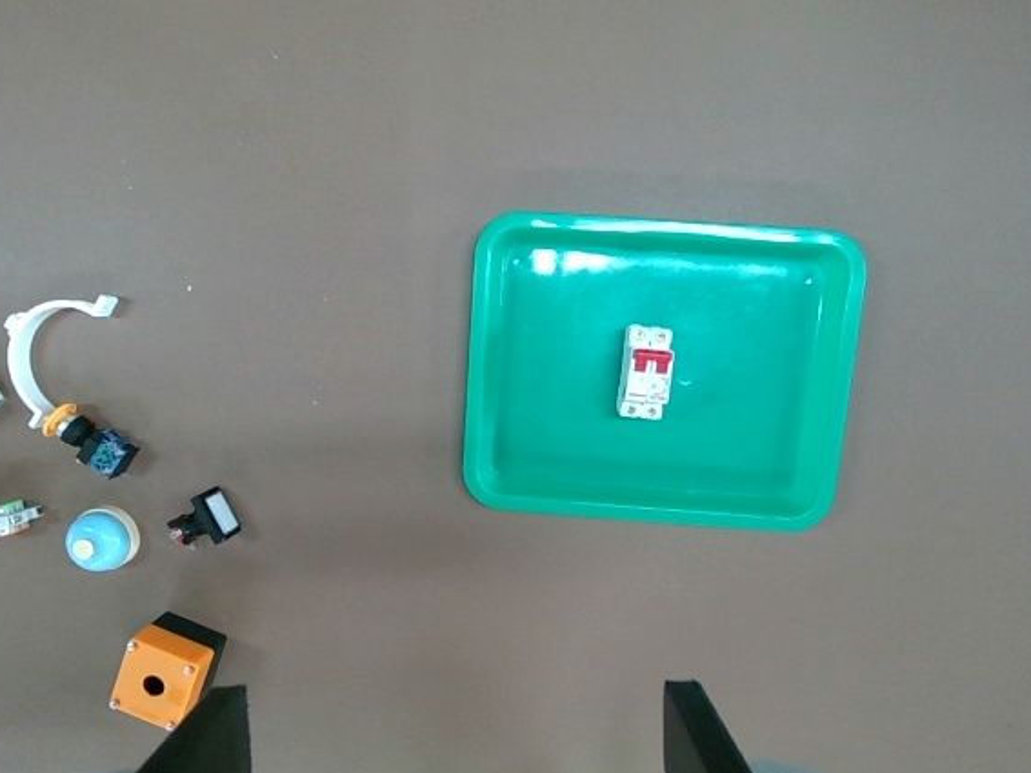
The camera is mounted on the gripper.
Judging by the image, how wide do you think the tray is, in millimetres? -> 330
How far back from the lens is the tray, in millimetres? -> 621
